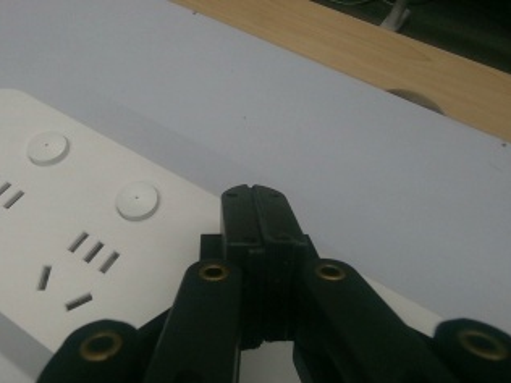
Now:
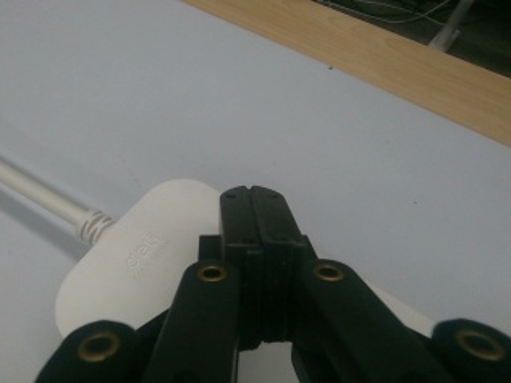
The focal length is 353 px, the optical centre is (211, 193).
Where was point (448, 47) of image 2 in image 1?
[399, 27]
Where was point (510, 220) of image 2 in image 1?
[326, 129]
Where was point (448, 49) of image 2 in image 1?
[399, 28]
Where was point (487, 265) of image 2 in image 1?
[296, 164]
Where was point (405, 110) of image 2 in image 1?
[255, 46]
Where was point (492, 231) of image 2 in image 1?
[308, 138]
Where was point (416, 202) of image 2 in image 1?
[246, 118]
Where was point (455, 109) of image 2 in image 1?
[317, 49]
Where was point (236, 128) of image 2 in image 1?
[95, 64]
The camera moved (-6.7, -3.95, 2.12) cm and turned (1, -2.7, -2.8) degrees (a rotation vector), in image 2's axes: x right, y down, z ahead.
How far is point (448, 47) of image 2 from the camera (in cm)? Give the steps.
In image 1: (399, 27)
Lens distortion: small
Corrected for the turn = (399, 27) rotated by (-1, 2.7, 2.8) degrees = (427, 40)
Parallax in x = 427 - 448 = -21 px
Pixels from centre = 427 - 211 = 216 px
Depth = (focal length * move right - pixels from centre * move ahead) / parallax = (353 * (-6.7) - 216 * 2.12) / (-21) = (-2365.1 - 457.92) / (-21) = -2823.02 / (-21) = 134.4 cm
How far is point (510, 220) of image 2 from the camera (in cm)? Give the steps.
In image 1: (326, 129)
Lens distortion: small
Corrected for the turn = (326, 129) rotated by (-1, 2.7, 2.8) degrees = (347, 140)
Parallax in x = 347 - 510 = -163 px
Pixels from centre = 347 - 211 = 136 px
Depth = (focal length * move right - pixels from centre * move ahead) / parallax = (353 * (-6.7) - 136 * 2.12) / (-163) = (-2365.1 - 288.32) / (-163) = -2653.42 / (-163) = 16.3 cm
